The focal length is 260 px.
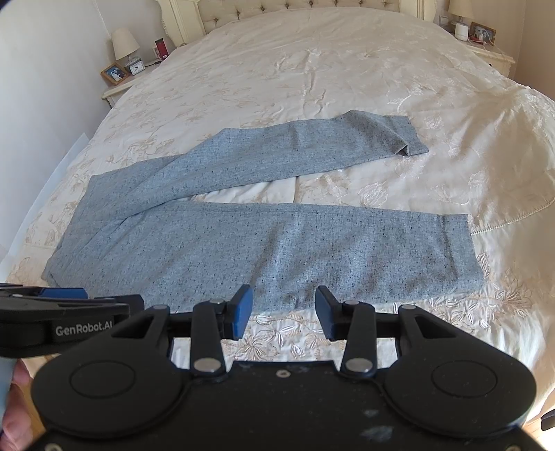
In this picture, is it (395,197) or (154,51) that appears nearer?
(395,197)

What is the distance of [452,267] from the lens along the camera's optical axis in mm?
341

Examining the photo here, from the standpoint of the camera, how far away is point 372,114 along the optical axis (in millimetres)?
580

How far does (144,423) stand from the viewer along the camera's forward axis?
0.113ft

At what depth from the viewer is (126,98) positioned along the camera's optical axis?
3.278 feet

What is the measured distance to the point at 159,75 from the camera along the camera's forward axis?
1059mm

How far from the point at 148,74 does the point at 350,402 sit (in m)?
1.604

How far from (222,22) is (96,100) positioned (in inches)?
46.01

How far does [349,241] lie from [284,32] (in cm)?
132.7

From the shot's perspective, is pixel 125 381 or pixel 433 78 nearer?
pixel 125 381

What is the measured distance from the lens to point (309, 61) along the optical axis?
2.856 feet

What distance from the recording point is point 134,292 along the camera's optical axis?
1.288 feet

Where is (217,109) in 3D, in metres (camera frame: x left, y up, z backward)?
(0.209, 0.383, -0.733)

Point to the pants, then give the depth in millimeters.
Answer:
(264, 243), 415 millimeters

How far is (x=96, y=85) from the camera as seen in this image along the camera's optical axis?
143.2 centimetres

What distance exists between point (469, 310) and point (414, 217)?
0.186 meters

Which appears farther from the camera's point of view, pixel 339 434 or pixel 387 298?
pixel 387 298

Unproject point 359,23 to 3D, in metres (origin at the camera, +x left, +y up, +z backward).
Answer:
(-0.416, 1.125, -1.023)
